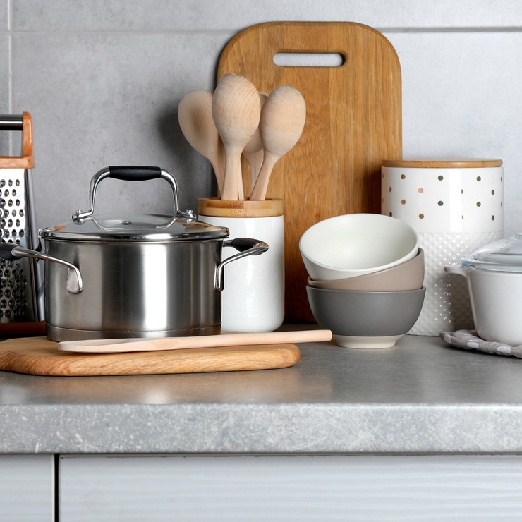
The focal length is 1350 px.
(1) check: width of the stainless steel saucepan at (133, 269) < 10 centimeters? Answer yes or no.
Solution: no
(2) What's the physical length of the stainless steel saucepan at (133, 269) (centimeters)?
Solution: 28 centimeters
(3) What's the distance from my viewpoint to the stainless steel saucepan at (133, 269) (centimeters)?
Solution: 141 centimeters
